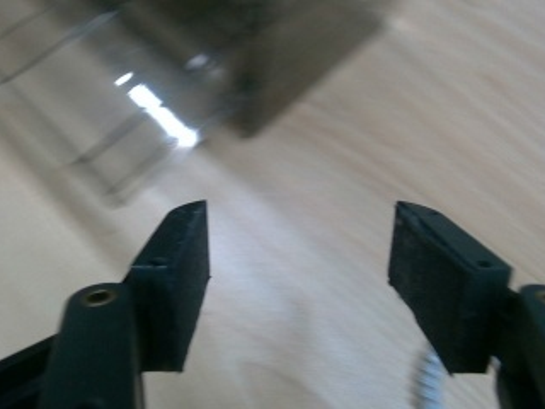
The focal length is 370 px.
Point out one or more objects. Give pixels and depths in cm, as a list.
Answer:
- box [283, 43]: 15.6 cm

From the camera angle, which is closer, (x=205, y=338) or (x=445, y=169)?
(x=205, y=338)

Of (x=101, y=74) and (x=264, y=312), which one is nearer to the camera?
(x=264, y=312)

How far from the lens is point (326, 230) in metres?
0.180

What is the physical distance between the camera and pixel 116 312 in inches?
2.45

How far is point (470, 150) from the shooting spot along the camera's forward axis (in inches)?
8.27

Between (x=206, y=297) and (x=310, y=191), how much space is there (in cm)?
7.2

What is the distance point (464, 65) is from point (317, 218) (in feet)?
0.490

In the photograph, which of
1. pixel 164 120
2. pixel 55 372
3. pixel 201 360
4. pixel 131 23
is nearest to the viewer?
pixel 55 372

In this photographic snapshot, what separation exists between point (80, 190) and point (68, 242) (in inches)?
1.02

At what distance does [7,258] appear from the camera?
15.6 centimetres

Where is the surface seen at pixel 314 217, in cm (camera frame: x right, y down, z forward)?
(2.0, 0.6, 18.2)

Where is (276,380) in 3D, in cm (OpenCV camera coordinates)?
(0.2, 7.2, 15.1)

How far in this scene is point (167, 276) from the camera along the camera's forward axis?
0.070 m

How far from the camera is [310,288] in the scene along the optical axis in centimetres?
16.7

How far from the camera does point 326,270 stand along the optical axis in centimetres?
17.2

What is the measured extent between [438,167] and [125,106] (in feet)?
0.562

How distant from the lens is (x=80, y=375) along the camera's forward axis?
5.0 centimetres
